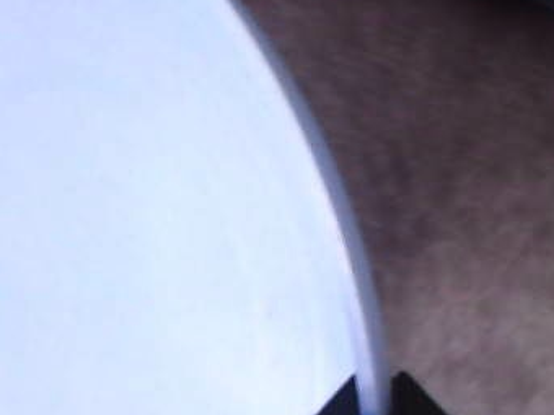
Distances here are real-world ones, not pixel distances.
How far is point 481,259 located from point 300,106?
0.191 feet

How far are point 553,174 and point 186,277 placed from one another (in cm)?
7.9

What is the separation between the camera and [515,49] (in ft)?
0.495

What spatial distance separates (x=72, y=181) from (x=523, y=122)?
10.0cm

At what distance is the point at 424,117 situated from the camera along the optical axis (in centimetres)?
16.3

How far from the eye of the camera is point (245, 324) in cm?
14.6

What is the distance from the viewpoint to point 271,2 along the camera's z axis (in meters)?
0.182

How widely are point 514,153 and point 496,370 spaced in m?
0.048

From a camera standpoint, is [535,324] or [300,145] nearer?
[300,145]

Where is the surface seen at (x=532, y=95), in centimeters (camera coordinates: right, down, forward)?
(5.3, -2.4, 15.0)

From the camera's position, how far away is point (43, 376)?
7.63 inches

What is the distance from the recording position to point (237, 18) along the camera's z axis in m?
0.128

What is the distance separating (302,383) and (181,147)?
5.1 centimetres

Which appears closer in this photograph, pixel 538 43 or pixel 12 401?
pixel 538 43

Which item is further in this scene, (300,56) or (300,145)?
(300,56)

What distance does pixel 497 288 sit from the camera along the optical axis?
0.157m

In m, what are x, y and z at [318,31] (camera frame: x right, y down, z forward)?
(0.010, -0.042, 0.175)

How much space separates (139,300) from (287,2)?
78mm

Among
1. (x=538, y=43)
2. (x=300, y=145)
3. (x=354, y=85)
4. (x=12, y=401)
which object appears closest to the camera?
(x=300, y=145)

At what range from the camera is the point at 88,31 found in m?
0.152

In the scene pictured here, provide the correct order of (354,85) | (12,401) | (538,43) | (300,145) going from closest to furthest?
1. (300,145)
2. (538,43)
3. (354,85)
4. (12,401)

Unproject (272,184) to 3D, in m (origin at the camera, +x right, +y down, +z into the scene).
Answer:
(-0.001, -0.004, 0.134)

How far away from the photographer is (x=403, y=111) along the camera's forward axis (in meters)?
0.166
